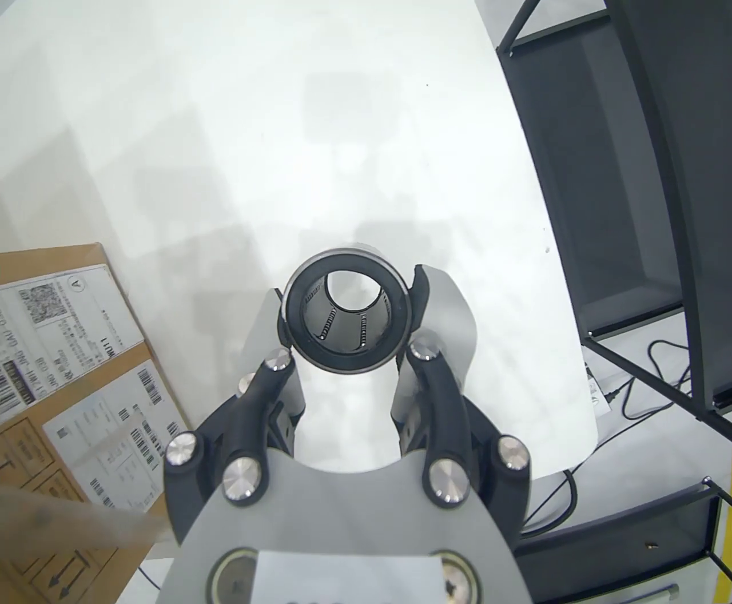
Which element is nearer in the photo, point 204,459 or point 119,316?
point 204,459

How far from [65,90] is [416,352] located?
343mm

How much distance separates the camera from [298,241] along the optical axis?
8.54 inches

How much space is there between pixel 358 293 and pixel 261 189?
110 millimetres

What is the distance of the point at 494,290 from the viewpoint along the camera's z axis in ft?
0.695

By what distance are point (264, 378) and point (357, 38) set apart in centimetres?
22.5

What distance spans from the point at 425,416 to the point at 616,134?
100.0 centimetres

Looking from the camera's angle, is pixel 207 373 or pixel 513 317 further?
pixel 207 373

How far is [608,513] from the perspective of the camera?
37.41 inches

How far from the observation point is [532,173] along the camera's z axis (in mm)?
188

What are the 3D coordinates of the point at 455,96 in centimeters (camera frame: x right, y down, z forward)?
(7.2, -13.6, 18.2)

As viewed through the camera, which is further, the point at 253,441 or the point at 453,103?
the point at 453,103

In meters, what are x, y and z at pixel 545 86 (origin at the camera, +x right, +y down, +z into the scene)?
(0.515, -0.547, 0.664)

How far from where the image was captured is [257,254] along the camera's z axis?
0.730ft

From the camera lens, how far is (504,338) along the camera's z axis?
0.725 feet

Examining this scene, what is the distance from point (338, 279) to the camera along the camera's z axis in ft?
0.722

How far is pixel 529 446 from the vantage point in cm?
23.5
